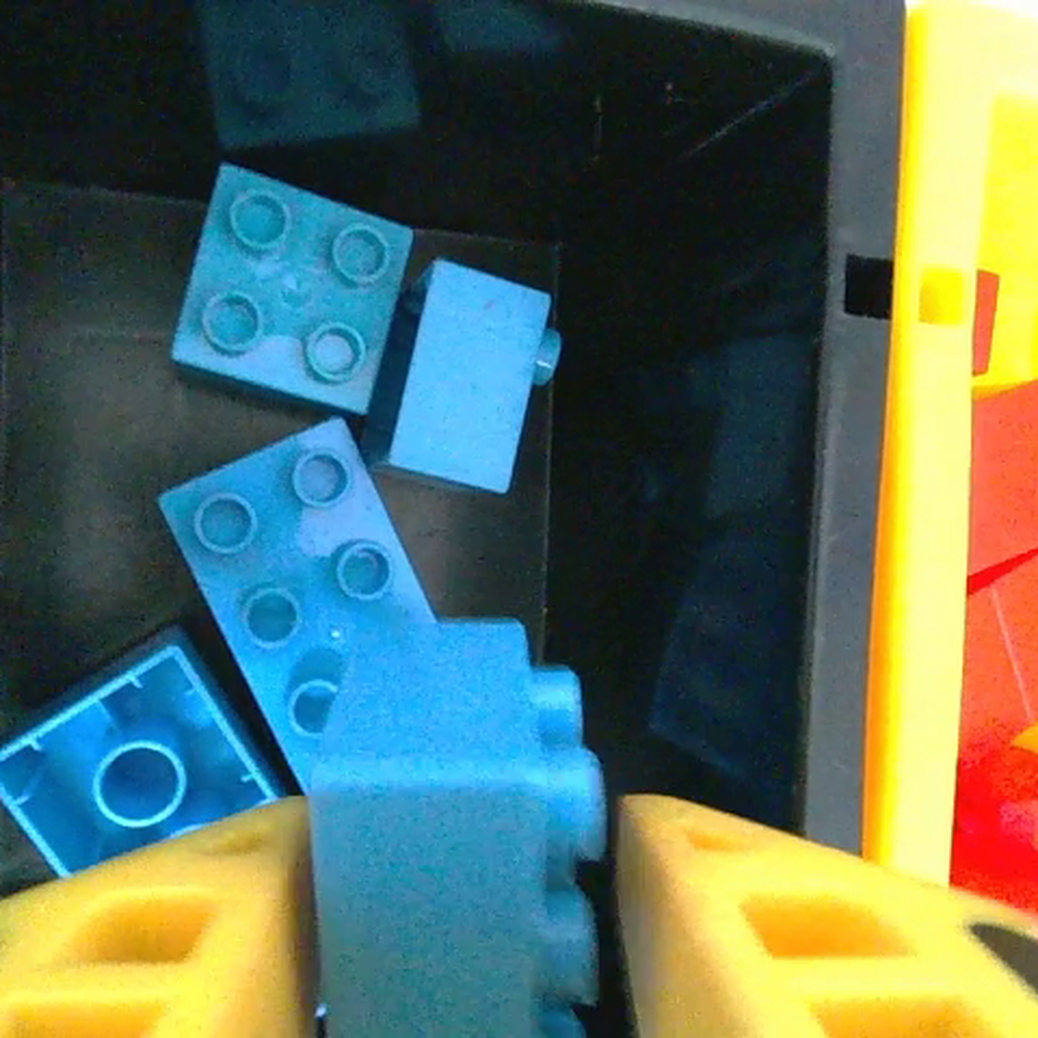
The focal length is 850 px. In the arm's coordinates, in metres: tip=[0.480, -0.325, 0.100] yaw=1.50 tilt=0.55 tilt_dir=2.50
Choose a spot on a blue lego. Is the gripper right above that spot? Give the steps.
Blue lego: pixel (446, 822)
Spot straight below the gripper: (472, 843)
Gap right in the image ≈ -0.011 m
Gap up in the image ≈ 0.011 m
Image right, in the arm's axes = (cos(yaw), sin(yaw)) = (cos(1.50), sin(1.50)) = (0.071, 0.997)
Image up, in the arm's axes = (-sin(yaw), cos(yaw)) = (-0.997, 0.071)
Move = gap right × image right + gap up × image up = -0.011 × (0.071, 0.997) + 0.011 × (-0.997, 0.071) = (-0.012, -0.010) m
New position = tip + move = (0.480, -0.325) + (-0.012, -0.010) = (0.468, -0.335) m
Length of the move = √((-0.012)² + (-0.010)²) = 0.016 m
Lined up (within 0.02 m)? 0.016 < 0.02, so yes
